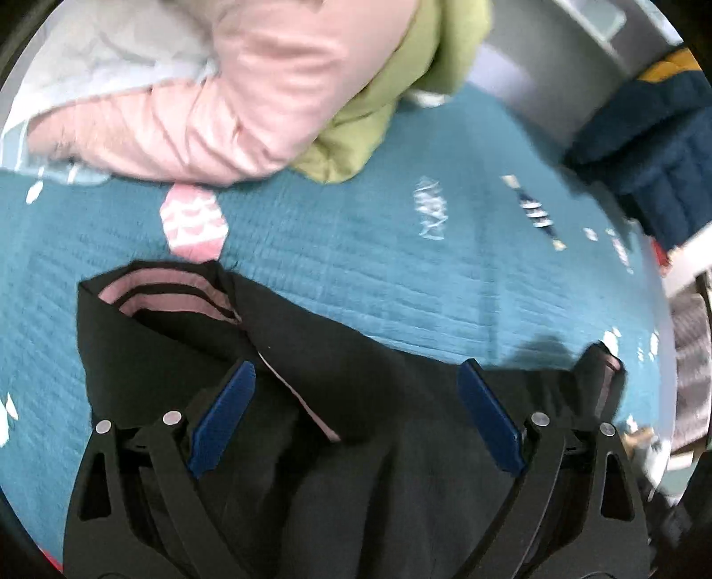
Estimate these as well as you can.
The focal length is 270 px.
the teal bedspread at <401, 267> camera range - 25 centimeters.
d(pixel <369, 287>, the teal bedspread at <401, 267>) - 4 centimeters.
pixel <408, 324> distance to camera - 24 centimeters.
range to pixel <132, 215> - 19 centimeters.
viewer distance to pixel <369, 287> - 24 centimeters.
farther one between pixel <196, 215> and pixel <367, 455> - Pixel <196, 215>.
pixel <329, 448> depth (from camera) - 15 centimeters.
